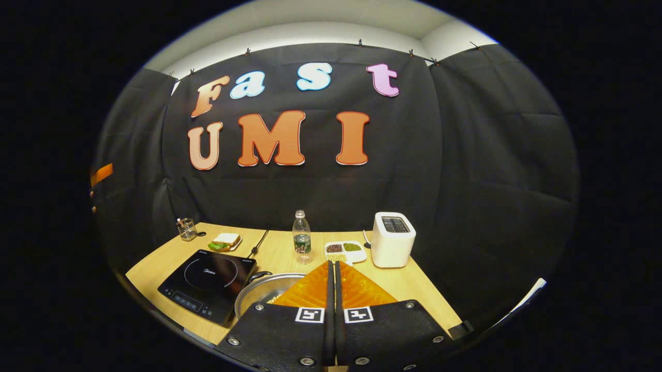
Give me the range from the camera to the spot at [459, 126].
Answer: approximately 62.8 cm
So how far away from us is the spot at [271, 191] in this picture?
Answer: approximately 82.7 cm
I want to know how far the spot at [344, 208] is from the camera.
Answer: approximately 87.3 cm
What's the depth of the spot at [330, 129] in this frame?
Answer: approximately 77.7 cm
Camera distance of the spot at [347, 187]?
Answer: approximately 84.9 cm
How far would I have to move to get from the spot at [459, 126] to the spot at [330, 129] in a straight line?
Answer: approximately 71.2 cm
